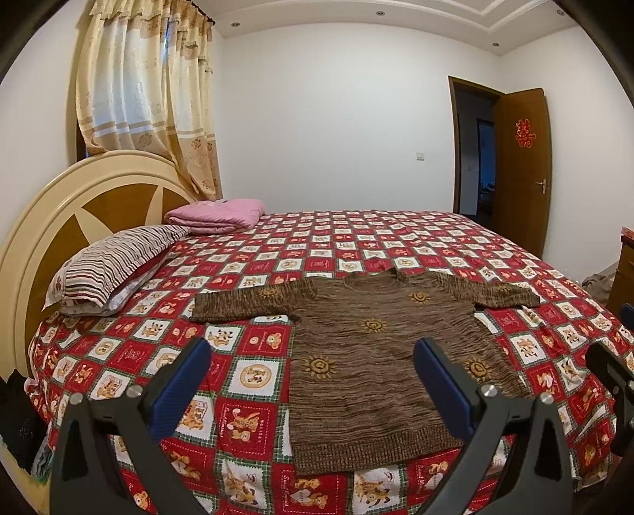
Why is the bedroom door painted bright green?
The door isn't green; it's brown.
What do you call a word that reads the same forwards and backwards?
A palindrome
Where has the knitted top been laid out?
It is spread out on top of the bed.
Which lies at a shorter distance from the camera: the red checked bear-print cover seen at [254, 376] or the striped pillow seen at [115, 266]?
red checked bear-print cover
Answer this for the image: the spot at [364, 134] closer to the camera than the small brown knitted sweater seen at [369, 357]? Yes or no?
no
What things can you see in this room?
Bed, sweater, pillows, pink folded bedding, curtains, door, light switch
